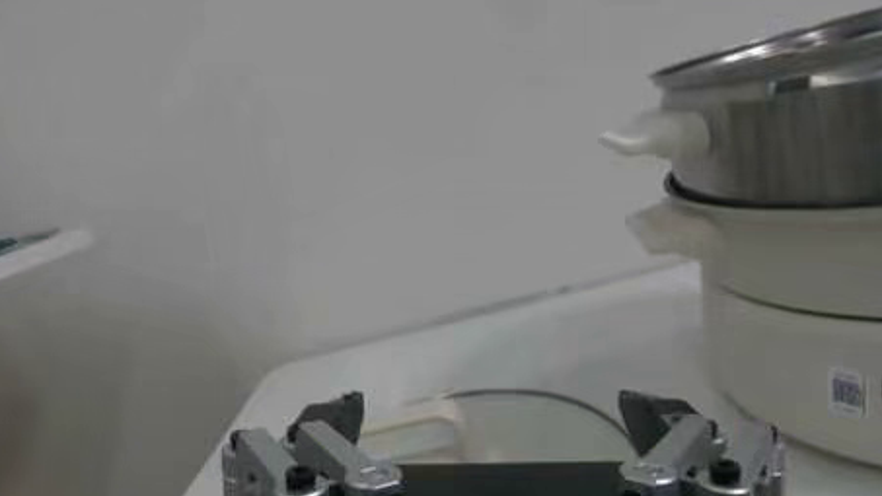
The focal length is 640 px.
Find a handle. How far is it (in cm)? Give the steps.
Location: (662, 133)
Edges: (620, 130), (710, 139)
Apparent span = sqrt((710 - 620)^2 + (139 - 130)^2) = 90 px
True span ≈ 5.1 cm
Distance = focal length * true span / apparent span = 640 * 5.1 / 90 = 36.3 cm
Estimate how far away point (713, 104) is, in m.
0.330
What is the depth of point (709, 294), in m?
0.396
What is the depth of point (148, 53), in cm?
66.8
